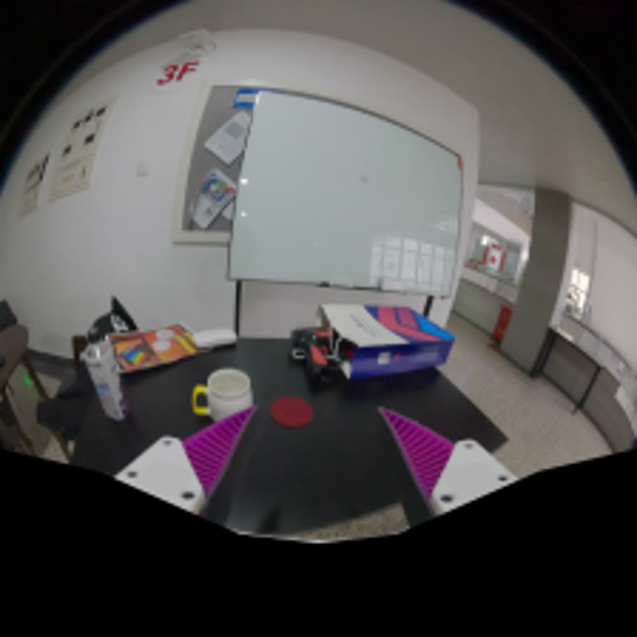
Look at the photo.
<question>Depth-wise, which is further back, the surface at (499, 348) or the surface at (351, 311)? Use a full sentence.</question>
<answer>Depth comparison of the surface at (499, 348) and the surface at (351, 311): the farther is the surface at (499, 348).</answer>
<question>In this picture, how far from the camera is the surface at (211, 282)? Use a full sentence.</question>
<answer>Along the camera's viewing axis, the surface at (211, 282) is 1.36 meters out.</answer>
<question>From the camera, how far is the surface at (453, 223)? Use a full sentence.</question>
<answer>The z-distance from the camera to the surface at (453, 223) is 1.20 meters.</answer>
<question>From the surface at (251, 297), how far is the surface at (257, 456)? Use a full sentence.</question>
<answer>Measured in 3D, the distance from the surface at (251, 297) to the surface at (257, 456) is 1.17 meters.</answer>
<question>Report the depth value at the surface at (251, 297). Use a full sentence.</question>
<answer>Seen from the camera, the surface at (251, 297) lies at a depth of 1.45 meters.</answer>
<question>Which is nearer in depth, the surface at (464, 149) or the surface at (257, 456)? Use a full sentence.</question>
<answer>Of the surface at (464, 149) and the surface at (257, 456), the one in front from the camera's view is the surface at (257, 456).</answer>
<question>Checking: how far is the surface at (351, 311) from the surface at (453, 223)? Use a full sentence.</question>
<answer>Between the surface at (351, 311) and the surface at (453, 223), the distance is 0.90 meters.</answer>
